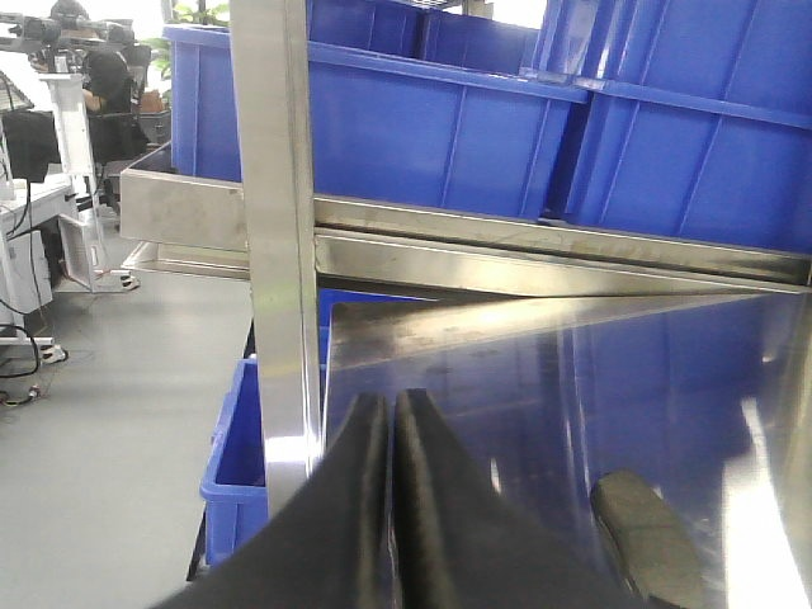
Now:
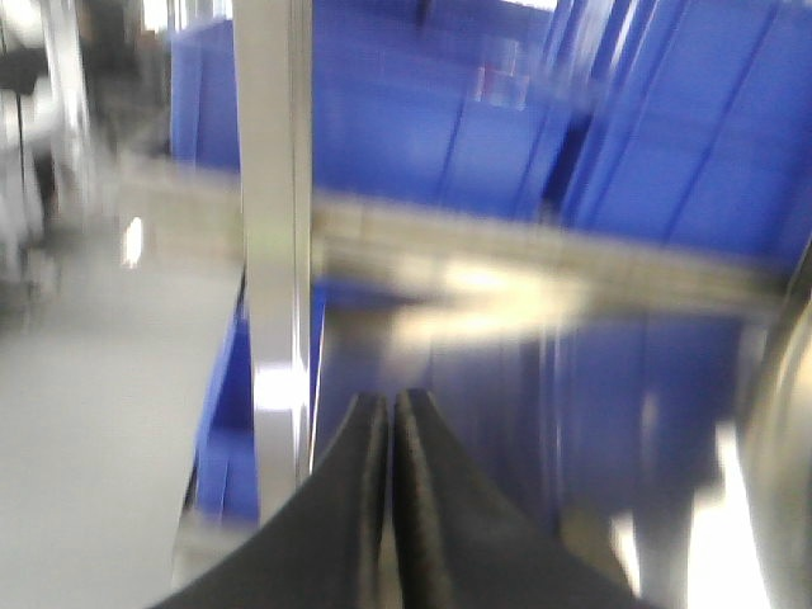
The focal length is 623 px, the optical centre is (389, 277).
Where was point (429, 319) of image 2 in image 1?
[440, 312]
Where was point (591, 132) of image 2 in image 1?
[591, 128]
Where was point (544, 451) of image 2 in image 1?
[572, 421]
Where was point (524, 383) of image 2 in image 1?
[544, 364]
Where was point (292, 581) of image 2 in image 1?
on the gripper
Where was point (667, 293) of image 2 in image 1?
[684, 281]
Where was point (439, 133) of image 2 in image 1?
[438, 136]
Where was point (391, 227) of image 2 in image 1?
[395, 227]
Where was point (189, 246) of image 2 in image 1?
[191, 258]
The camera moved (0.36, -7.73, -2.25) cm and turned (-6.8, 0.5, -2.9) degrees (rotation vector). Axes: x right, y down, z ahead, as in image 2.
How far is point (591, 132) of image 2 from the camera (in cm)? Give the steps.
Match in image 1: (591, 128)
Lens distortion: small
Corrected for the turn = (591, 128) rotated by (6.8, -0.5, 2.9) degrees = (601, 59)
Parallax in y = 59 - 132 = -73 px
Pixels from centre = 59 - 277 = -218 px
Depth = (focal length * move down - pixels from centre * move ahead) / parallax = (623 * (-7.73) - (-218) * (-2.25)) / (-73) = (-4815.79 - 490.5) / (-73) = -5306.29 / (-73) = 72.7 cm
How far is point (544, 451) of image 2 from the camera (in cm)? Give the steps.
Match in image 1: (572, 421)
Lens distortion: small
Corrected for the turn = (572, 421) rotated by (6.8, -0.5, 2.9) degrees = (557, 353)
Parallax in y = 353 - 451 = -98 px
Pixels from centre = 353 - 277 = 76 px
Depth = (focal length * move down - pixels from centre * move ahead) / parallax = (623 * (-7.73) - 76 * (-2.25)) / (-98) = (-4815.79 - (-171)) / (-98) = -4644.79 / (-98) = 47.4 cm
